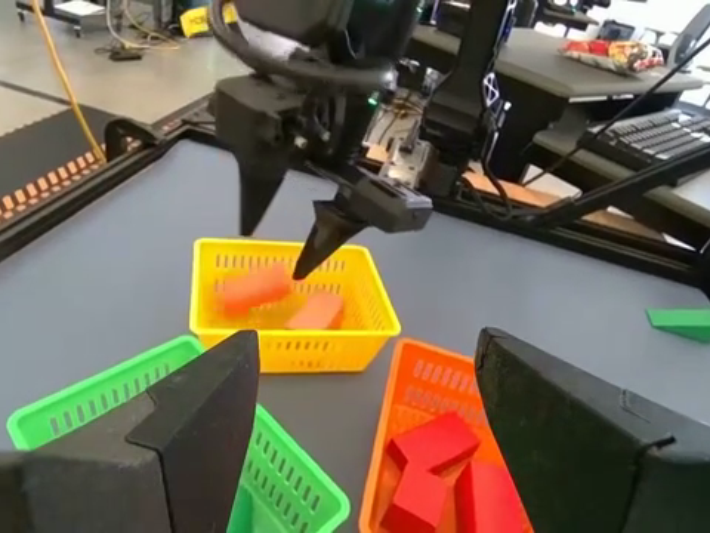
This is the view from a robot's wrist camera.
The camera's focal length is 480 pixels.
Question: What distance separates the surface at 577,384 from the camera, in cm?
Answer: ~7.6 cm

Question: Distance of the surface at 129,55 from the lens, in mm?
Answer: ~3480 mm

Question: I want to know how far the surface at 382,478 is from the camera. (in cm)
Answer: ~31.9 cm

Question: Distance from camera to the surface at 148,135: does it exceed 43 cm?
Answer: yep

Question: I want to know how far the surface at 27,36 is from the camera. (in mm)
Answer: ~3397 mm

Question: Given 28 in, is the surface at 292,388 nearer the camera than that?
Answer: yep

